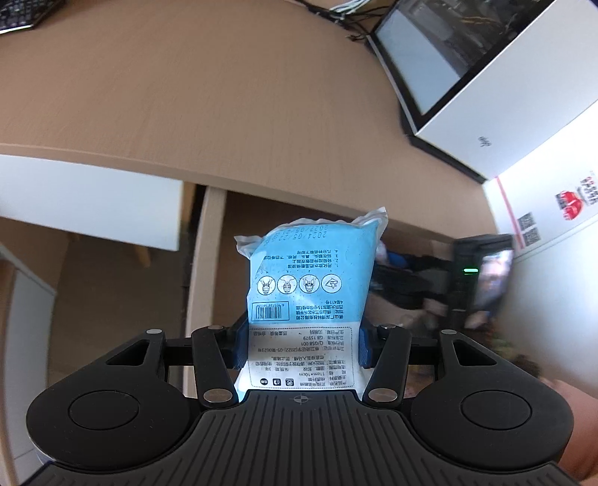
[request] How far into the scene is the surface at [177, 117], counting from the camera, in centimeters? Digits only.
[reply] 21.5
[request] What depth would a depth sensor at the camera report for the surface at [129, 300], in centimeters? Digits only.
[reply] 82.3
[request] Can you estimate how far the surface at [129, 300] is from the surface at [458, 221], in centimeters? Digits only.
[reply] 95.0
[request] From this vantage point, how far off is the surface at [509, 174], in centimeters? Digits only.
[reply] 38.2
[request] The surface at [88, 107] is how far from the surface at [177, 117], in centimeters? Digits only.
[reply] 9.2
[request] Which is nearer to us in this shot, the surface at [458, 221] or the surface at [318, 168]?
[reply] surface at [318, 168]
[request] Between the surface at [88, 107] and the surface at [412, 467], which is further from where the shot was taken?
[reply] surface at [88, 107]
